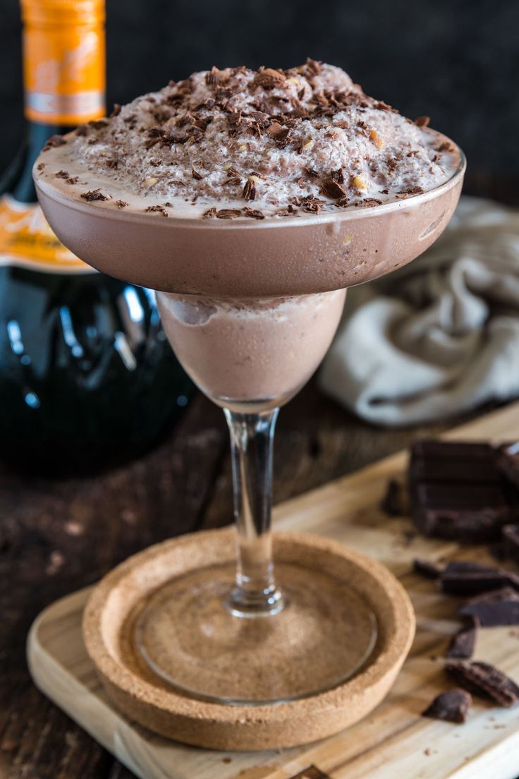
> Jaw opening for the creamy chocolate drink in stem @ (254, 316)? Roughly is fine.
Around 95 millimetres.
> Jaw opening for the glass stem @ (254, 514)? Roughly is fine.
Around 11 millimetres.
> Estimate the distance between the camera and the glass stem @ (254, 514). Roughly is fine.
Around 494 millimetres.
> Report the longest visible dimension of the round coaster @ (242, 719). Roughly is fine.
Around 96 millimetres.
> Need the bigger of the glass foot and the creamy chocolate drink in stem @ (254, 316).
The creamy chocolate drink in stem.
